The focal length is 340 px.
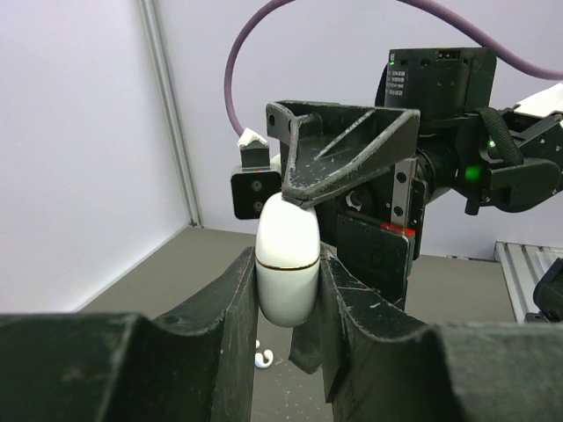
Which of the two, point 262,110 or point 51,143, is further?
point 262,110

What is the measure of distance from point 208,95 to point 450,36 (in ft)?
1.644

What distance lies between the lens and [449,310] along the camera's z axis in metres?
0.538

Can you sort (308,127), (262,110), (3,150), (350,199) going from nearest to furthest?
(308,127) → (350,199) → (3,150) → (262,110)

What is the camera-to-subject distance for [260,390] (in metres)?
0.439

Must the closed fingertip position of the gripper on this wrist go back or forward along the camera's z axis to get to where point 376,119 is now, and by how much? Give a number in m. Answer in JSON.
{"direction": "forward", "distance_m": 0.024}

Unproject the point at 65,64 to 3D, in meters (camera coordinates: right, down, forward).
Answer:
(-0.384, -0.256, 0.591)

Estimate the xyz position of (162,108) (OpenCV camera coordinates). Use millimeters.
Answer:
(-293, -244, 811)

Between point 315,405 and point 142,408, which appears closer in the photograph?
point 142,408

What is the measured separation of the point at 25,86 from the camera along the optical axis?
1.765ft

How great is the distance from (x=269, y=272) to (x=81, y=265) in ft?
2.171

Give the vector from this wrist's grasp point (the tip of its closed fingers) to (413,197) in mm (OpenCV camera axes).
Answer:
(70, -27, 42)

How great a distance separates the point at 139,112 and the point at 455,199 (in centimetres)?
69.3

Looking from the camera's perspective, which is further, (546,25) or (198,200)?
(198,200)

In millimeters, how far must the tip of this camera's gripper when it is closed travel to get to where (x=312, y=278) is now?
32

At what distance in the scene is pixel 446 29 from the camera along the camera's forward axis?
571mm

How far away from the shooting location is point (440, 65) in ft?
0.716

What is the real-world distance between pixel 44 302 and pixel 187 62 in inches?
22.05

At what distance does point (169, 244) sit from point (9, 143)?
37.4 cm

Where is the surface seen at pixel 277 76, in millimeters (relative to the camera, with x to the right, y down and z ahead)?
(-18, -279, 709)

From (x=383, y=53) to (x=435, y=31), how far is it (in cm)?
9.0

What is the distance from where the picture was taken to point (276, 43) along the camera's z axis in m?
0.681

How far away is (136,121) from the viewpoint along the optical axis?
2.448 feet

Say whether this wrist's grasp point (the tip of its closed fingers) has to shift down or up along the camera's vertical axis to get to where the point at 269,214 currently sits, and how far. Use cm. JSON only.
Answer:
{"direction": "up", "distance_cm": 1.8}

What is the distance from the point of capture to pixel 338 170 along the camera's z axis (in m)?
0.135

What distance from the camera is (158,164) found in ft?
2.685

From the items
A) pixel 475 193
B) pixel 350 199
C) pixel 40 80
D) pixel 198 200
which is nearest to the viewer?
pixel 350 199
